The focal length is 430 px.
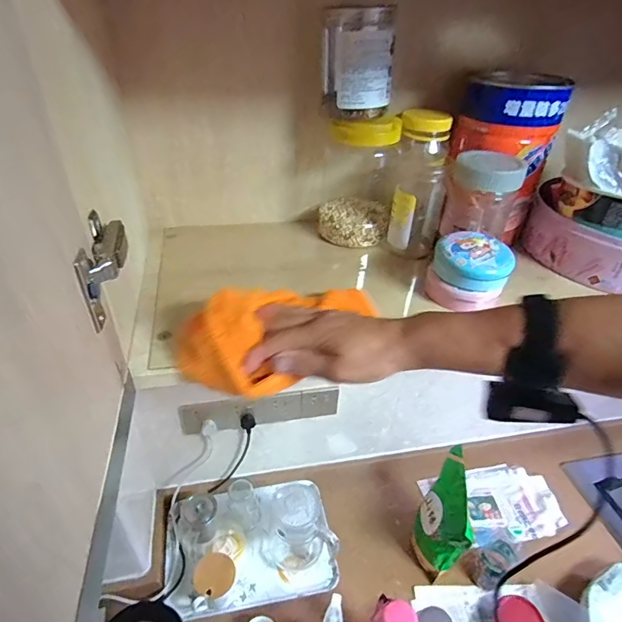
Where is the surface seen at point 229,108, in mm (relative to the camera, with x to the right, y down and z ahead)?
(-108, -266, 567)

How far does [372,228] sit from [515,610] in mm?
851

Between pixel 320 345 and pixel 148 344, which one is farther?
pixel 148 344

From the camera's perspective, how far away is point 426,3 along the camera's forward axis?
547mm

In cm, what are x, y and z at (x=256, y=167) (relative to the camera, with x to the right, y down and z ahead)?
(-7.8, -20.4, 61.5)

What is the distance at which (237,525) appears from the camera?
40.68 inches

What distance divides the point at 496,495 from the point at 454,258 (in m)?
0.934

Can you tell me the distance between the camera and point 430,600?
93.2 cm

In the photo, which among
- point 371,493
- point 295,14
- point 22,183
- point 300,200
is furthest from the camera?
point 371,493

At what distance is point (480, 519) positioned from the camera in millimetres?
1094

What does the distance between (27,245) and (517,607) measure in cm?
108.9

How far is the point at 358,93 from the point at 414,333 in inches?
12.23

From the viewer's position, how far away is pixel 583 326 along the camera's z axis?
1.001 feet

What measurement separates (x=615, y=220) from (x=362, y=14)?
369 mm

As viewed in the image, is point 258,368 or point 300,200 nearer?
point 258,368

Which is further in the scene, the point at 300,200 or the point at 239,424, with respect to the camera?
the point at 239,424

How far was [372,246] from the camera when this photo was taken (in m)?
0.608

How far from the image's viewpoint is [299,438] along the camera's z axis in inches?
44.90

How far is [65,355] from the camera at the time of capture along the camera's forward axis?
0.801 feet

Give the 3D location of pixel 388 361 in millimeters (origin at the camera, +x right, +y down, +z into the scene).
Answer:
(63, 42, 351)

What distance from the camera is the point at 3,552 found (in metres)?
0.160

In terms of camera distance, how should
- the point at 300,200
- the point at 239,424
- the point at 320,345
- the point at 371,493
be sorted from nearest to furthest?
the point at 320,345 < the point at 300,200 < the point at 239,424 < the point at 371,493

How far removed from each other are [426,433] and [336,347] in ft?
2.975
